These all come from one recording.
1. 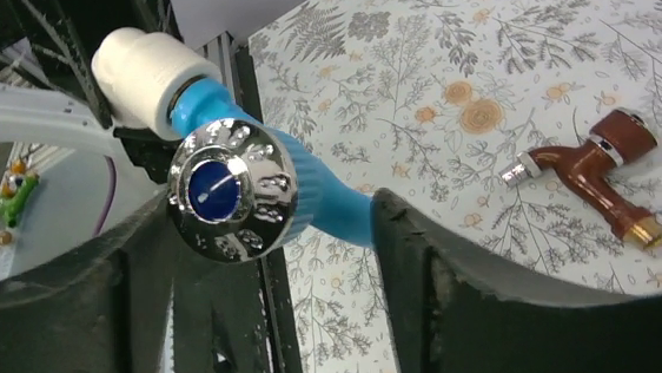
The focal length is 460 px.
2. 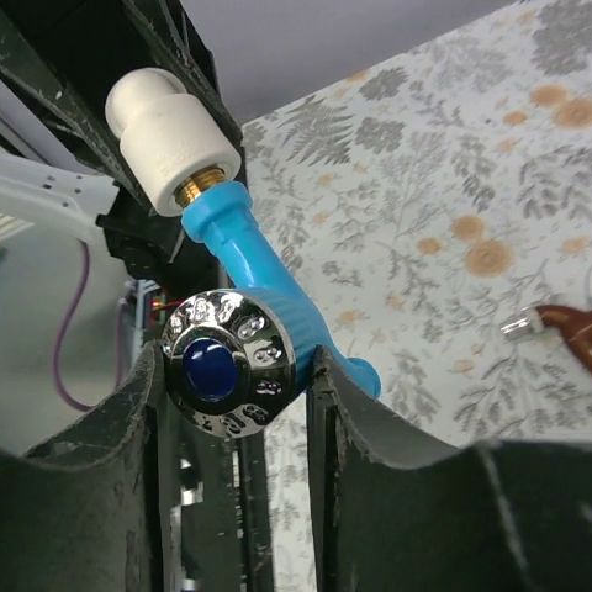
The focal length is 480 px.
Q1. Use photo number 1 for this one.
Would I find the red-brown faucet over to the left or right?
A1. right

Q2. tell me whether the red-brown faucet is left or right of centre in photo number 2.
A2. right

